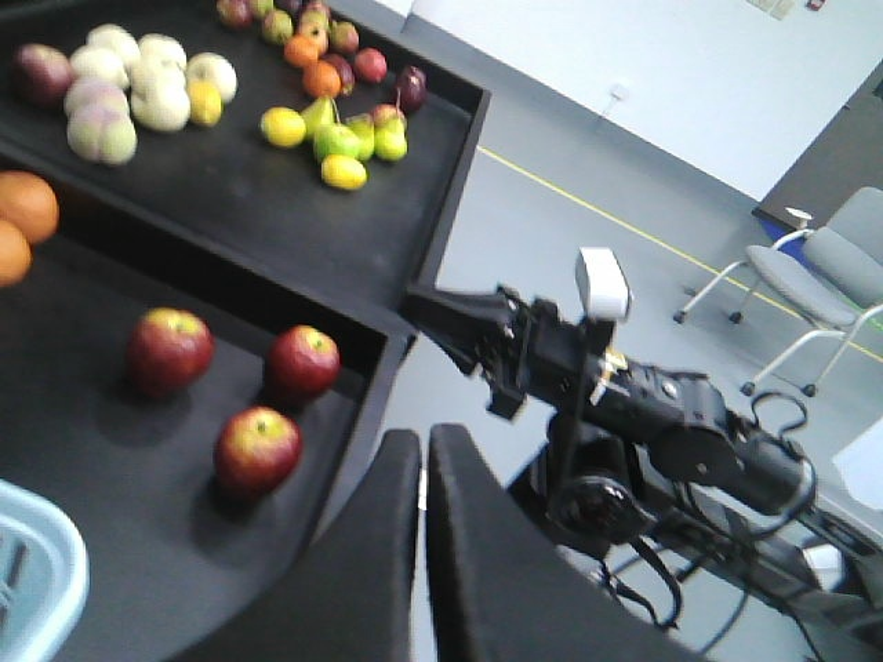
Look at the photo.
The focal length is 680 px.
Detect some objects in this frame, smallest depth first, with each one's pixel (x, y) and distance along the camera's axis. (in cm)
1. red apple: [255, 450], 57.9 cm
2. red apple: [169, 349], 62.0 cm
3. red apple: [302, 363], 68.0 cm
4. red apple: [42, 75], 90.6 cm
5. yellow lemon: [206, 99], 106.7 cm
6. yellow lemon: [341, 171], 112.1 cm
7. yellow lemon: [280, 126], 113.5 cm
8. green pear: [335, 138], 114.6 cm
9. green pear: [320, 112], 119.6 cm
10. green pear: [362, 124], 124.3 cm
11. green pear: [391, 144], 128.2 cm
12. orange fruit: [320, 79], 136.5 cm
13. orange fruit: [301, 51], 146.4 cm
14. red apple: [370, 66], 157.1 cm

